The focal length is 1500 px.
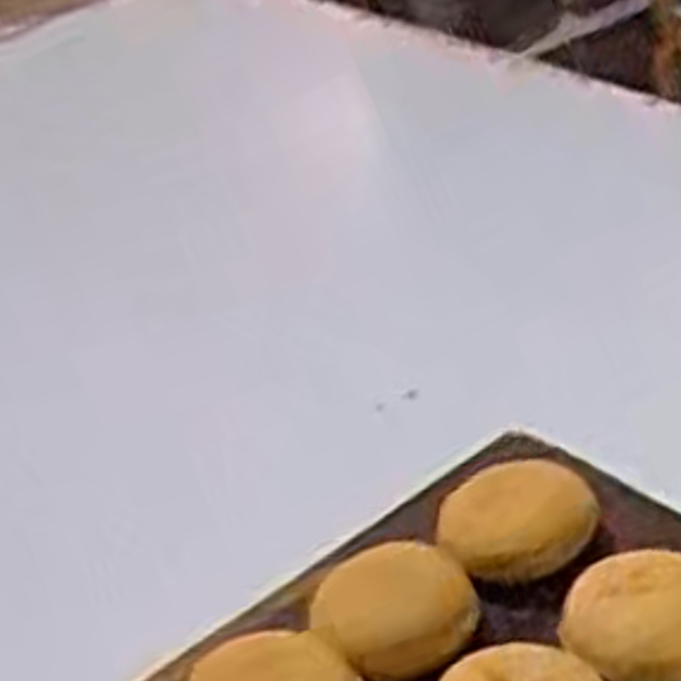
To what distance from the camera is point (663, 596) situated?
805 mm

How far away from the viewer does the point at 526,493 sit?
0.88 m

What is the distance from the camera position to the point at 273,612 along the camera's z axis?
2.864ft

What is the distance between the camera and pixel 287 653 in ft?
2.51

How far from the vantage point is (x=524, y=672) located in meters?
0.75
